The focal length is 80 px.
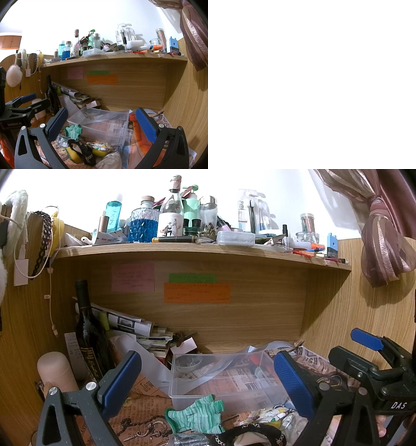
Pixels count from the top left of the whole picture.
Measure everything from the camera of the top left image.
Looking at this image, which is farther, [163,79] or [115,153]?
[163,79]

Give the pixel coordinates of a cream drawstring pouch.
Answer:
[110,161]

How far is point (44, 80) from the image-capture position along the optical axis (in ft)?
1.498

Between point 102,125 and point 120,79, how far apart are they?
0.283 metres

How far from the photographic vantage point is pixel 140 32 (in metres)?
0.383

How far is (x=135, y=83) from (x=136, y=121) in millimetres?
225

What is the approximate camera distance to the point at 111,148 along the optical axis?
0.658 ft

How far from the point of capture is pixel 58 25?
0.573 m

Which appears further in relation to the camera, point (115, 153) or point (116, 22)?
point (116, 22)

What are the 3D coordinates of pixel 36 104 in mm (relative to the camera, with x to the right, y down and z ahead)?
(-118, 33, 105)

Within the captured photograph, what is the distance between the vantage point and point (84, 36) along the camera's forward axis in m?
0.511

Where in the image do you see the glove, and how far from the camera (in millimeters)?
[73, 131], 275 millimeters

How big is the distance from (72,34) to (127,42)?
51.7 cm

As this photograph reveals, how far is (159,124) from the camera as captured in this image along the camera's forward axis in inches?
2.47

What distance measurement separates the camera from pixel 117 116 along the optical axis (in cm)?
40.7

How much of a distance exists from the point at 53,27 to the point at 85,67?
27.26 inches

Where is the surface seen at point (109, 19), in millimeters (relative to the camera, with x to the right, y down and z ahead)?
(52, -485, 428)

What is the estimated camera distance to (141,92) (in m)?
0.442

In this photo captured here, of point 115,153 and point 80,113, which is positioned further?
point 80,113
